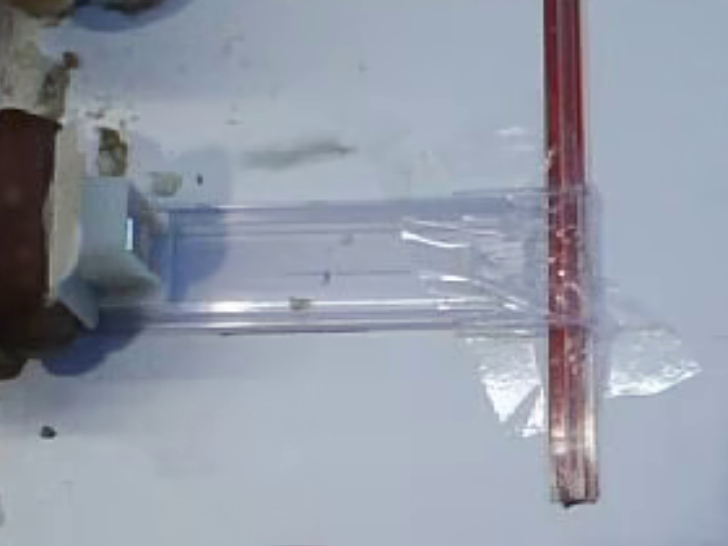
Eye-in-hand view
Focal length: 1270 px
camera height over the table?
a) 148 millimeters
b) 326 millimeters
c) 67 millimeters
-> b
